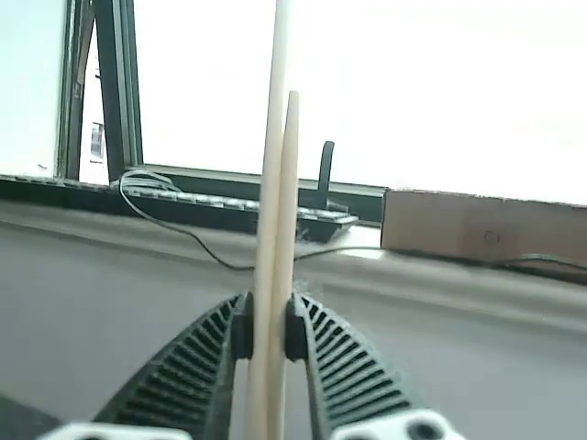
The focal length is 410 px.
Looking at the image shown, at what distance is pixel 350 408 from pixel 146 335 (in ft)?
1.549

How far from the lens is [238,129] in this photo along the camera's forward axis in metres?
0.689

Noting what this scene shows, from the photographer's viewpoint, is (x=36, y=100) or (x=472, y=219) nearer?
(x=472, y=219)

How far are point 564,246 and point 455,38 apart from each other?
14.14 inches

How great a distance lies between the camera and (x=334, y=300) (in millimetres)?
389

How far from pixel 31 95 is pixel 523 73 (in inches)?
29.24

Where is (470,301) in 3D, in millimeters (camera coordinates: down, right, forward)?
(64, 131, 330)

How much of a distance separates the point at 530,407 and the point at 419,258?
0.139 metres

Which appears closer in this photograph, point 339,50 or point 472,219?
point 472,219

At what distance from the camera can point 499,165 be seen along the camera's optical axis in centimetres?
54.1

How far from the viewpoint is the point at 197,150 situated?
72.4cm

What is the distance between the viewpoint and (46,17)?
2.242 ft

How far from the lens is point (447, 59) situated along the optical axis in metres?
0.555

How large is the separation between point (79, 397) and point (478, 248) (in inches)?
21.28

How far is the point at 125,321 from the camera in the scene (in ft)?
1.680

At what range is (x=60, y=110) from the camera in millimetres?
730

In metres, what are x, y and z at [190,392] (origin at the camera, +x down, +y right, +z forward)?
(0.036, -0.024, 0.087)

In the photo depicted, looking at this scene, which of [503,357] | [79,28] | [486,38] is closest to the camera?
[503,357]

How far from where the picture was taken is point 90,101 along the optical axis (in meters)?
0.737

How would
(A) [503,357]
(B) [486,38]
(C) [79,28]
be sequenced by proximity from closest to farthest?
(A) [503,357] → (B) [486,38] → (C) [79,28]

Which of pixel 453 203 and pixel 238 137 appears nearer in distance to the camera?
pixel 453 203

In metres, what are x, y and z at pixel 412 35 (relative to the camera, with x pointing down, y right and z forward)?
(-0.254, 0.145, 0.569)

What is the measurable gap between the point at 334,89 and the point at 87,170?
471mm
